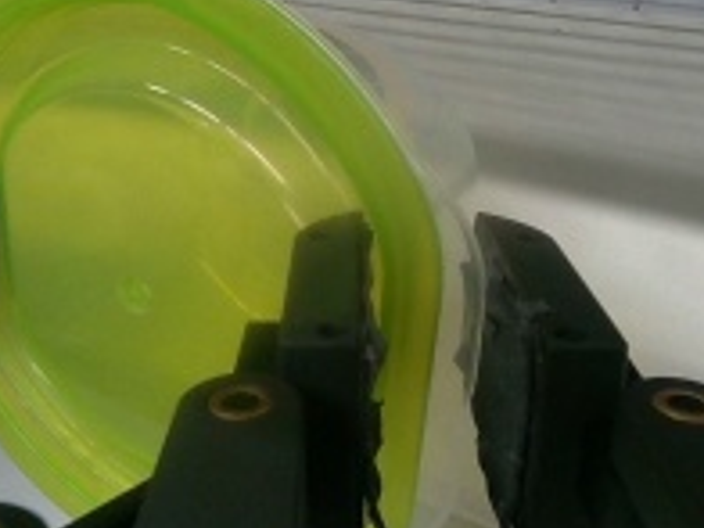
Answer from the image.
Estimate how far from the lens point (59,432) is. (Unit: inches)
Estimated at 6.1 in.
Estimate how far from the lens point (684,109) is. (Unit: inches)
Estimated at 7.9 in.
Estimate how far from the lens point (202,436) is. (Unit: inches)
Estimated at 2.7 in.
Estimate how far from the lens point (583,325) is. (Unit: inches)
Estimated at 3.1 in.
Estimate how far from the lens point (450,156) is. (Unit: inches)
Estimated at 7.9 in.
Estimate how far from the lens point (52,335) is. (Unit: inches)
Estimated at 5.9 in.
